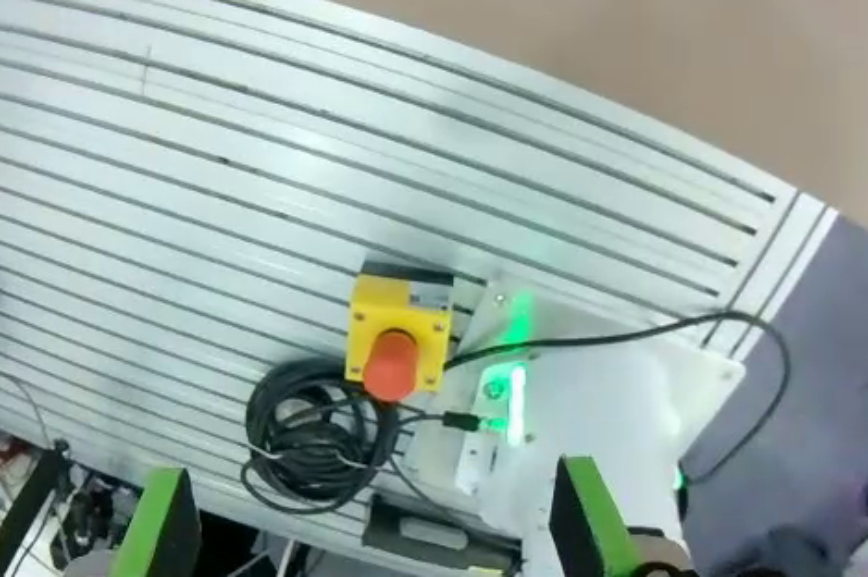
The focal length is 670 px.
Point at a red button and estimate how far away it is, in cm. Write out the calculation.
Location: (391, 370)
Edges: (387, 400), (394, 330)
Span in the image = √((394 - 387)² + (400 - 330)²) = 70 px
True span ≈ 5.0 cm
Depth = focal length · true span / span in the image = 670 · 5.0 / 70 = 47.9 cm
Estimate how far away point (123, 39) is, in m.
0.452
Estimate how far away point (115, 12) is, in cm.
44.2
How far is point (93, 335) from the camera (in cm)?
62.5
